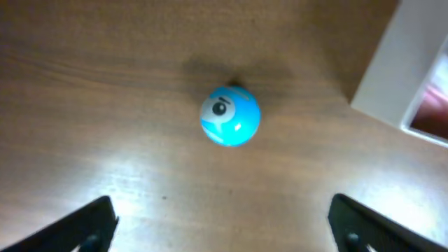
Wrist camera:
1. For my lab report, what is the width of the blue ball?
Best guess: 5.7 cm.
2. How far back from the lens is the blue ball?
20.4 cm, roughly.
